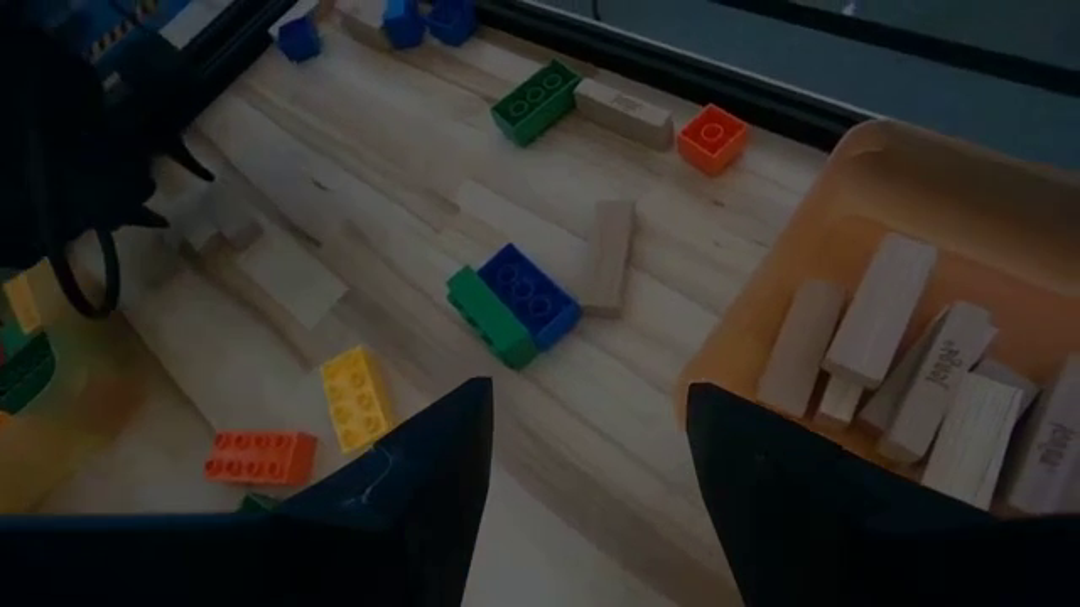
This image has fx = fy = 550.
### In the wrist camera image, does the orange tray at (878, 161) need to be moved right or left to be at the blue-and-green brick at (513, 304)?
left

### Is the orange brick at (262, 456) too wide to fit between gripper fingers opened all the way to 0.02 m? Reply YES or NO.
YES

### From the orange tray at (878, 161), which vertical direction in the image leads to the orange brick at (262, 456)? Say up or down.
down

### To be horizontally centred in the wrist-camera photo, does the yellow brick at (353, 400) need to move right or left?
right

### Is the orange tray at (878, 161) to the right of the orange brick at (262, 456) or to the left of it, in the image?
right

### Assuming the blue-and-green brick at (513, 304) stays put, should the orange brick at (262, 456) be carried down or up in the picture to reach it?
up

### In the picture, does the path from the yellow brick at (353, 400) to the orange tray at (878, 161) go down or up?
up

